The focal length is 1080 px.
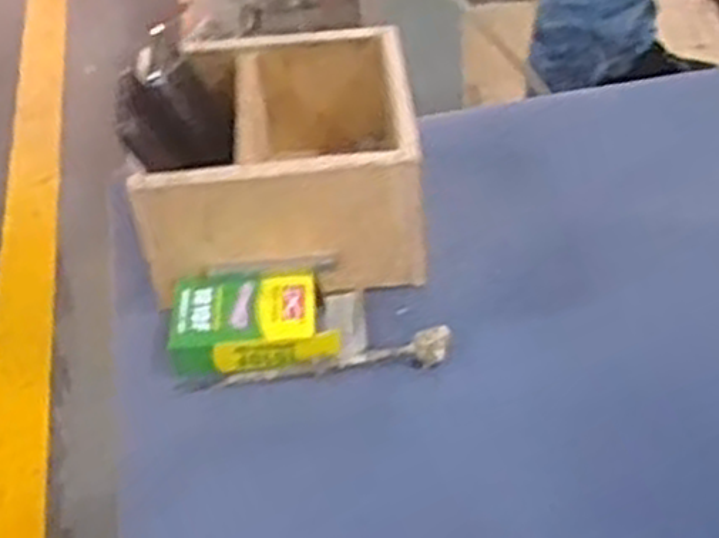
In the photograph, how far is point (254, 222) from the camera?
0.824 metres

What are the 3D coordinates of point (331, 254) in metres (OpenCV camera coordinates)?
(-0.023, -0.012, 0.857)

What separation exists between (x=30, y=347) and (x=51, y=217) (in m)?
0.339

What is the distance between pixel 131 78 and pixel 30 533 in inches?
40.84

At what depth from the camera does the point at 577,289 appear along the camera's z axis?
2.857 ft

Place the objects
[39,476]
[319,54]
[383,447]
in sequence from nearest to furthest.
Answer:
[383,447] → [319,54] → [39,476]

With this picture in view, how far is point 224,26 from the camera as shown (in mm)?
2356

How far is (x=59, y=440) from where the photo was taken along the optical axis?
5.777 feet

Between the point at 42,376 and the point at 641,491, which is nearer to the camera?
the point at 641,491

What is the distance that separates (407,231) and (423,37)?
81.6 cm

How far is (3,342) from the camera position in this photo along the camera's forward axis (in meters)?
1.944

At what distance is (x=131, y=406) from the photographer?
822mm

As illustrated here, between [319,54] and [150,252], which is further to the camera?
[319,54]

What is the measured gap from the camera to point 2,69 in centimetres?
251.1

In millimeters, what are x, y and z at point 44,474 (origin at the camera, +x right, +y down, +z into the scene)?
(-497, 325, 1728)

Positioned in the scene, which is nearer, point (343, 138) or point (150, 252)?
point (150, 252)

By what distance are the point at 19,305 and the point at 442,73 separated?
90.9cm

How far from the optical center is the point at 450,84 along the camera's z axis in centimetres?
163.0

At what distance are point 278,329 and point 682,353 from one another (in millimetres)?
326

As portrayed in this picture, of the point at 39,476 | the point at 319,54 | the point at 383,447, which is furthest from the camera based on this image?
the point at 39,476

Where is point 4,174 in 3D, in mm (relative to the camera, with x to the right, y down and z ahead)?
(-768, -205, 2355)

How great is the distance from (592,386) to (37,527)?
3.596 ft

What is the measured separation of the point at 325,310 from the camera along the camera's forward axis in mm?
861
